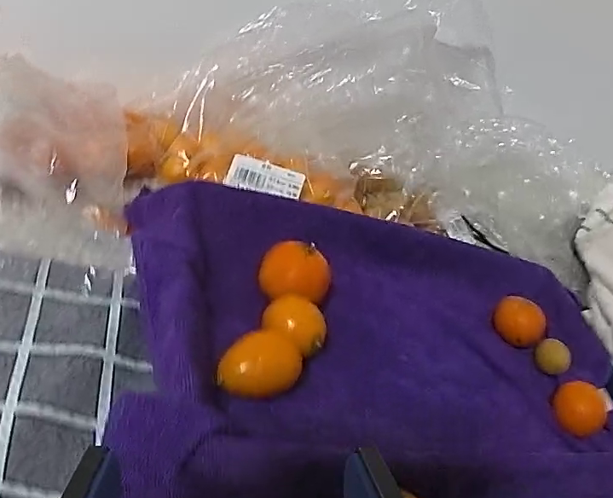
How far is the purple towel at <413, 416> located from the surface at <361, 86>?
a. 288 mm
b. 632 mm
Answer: a. 288 mm
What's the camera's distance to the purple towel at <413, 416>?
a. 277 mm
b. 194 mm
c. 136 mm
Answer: a. 277 mm
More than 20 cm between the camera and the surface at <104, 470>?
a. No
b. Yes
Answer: a. No
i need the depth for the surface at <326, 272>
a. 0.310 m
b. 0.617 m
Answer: a. 0.310 m
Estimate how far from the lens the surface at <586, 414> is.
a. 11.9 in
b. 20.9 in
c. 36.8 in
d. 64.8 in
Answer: a. 11.9 in
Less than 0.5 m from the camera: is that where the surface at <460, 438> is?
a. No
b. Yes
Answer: b. Yes
